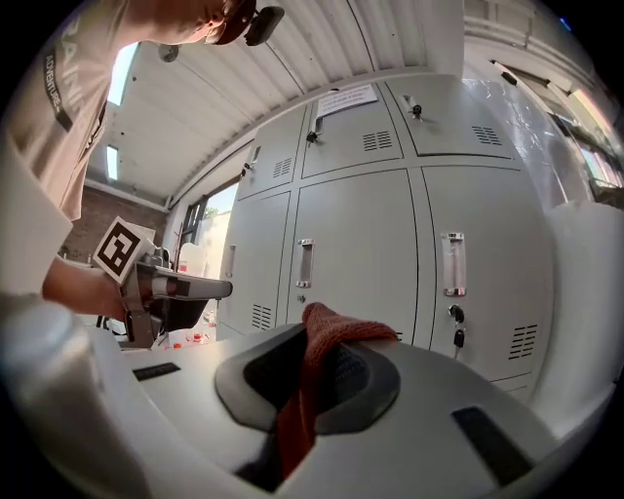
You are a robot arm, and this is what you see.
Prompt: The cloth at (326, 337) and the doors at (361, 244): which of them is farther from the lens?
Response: doors

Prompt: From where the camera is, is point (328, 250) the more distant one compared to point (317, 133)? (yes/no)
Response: no

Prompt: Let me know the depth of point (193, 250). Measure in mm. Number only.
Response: 1242

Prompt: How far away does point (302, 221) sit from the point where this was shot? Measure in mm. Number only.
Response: 354

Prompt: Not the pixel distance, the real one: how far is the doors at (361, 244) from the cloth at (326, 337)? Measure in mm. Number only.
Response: 225

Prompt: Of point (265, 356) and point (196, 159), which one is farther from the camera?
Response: point (196, 159)

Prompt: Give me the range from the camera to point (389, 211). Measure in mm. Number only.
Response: 264

